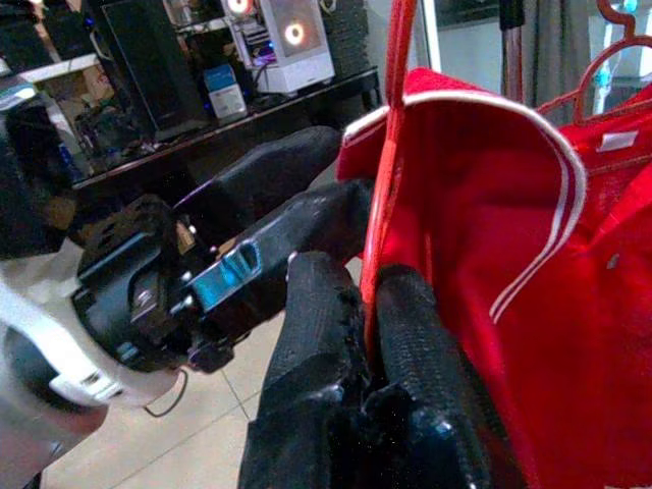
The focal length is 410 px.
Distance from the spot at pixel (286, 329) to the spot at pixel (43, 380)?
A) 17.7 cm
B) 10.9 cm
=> B
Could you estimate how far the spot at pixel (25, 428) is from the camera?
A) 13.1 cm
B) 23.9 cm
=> A
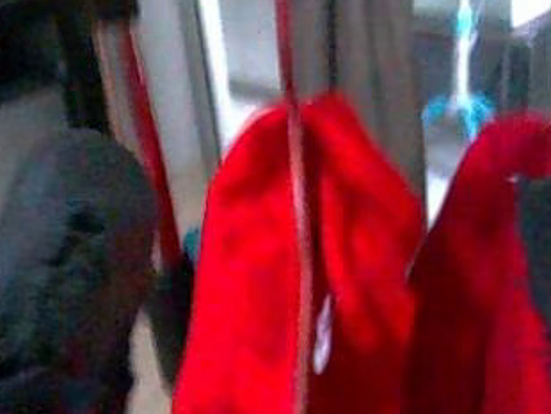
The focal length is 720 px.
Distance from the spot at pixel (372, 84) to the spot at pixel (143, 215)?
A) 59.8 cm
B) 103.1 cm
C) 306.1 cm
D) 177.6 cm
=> B
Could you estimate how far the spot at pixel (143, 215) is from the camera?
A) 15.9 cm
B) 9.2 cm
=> B
